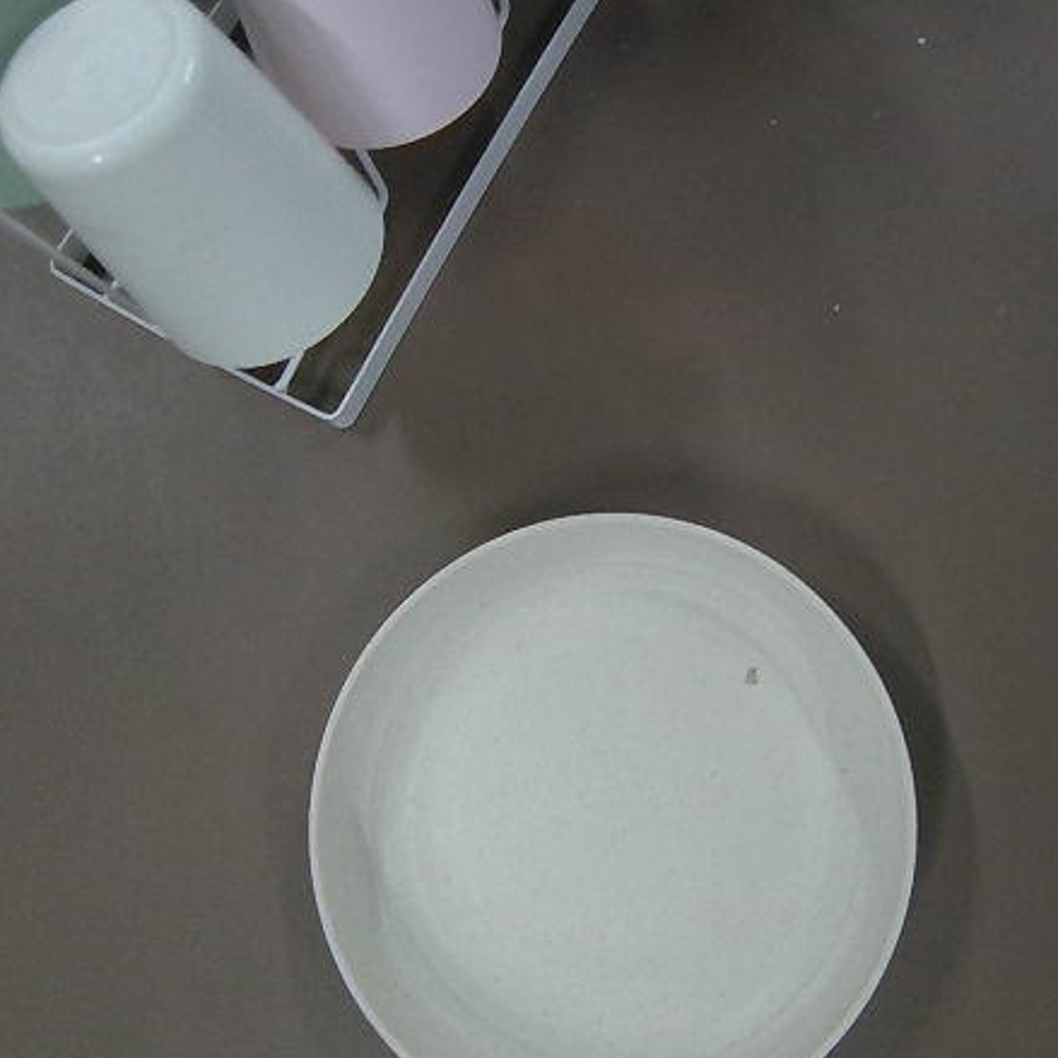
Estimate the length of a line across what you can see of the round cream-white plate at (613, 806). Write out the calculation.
Physical size ≈ 19.8 cm
Edges: (312, 803), (917, 803)
Apparent size = 917 - 312 = 605 px
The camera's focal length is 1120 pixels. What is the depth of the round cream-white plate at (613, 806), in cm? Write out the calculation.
Depth = focal length · physical size / apparent size = 1120 · 19.8 / 605 = 36.7 cm
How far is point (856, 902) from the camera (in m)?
0.369
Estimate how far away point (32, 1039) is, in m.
0.389
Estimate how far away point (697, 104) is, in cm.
43.1
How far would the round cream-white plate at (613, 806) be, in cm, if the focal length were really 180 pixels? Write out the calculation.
Depth = focal length · physical size / apparent size = 180 · 19.8 / 605 = 5.9 cm
